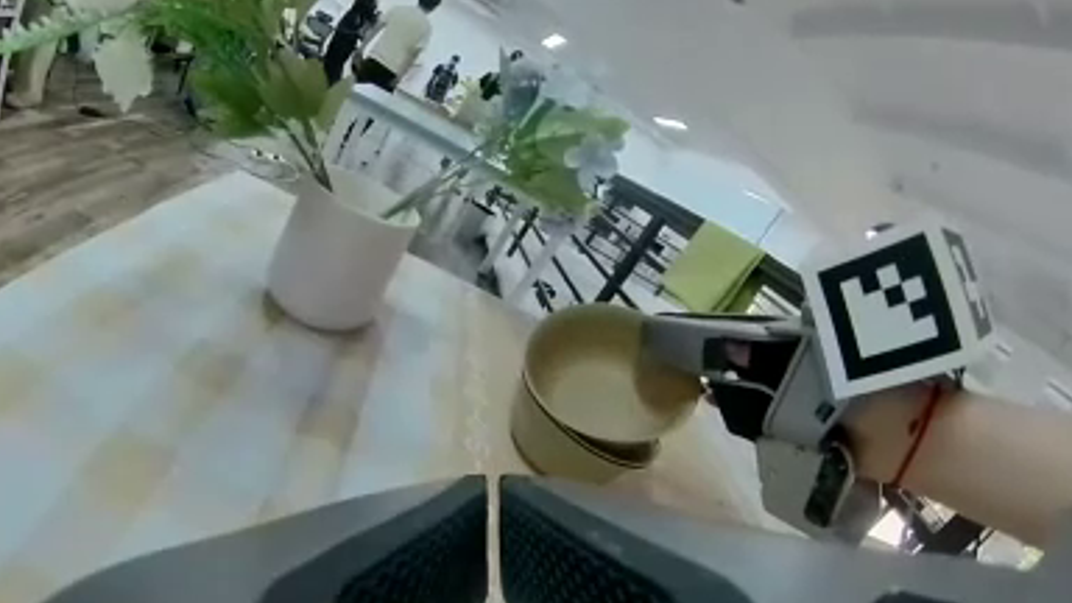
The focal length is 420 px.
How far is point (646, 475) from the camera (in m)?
0.330
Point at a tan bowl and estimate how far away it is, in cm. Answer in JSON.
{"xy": [590, 372], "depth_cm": 28.3}
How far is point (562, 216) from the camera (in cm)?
34.2
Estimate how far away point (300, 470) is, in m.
0.176
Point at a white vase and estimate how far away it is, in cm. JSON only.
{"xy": [336, 263], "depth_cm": 24.9}
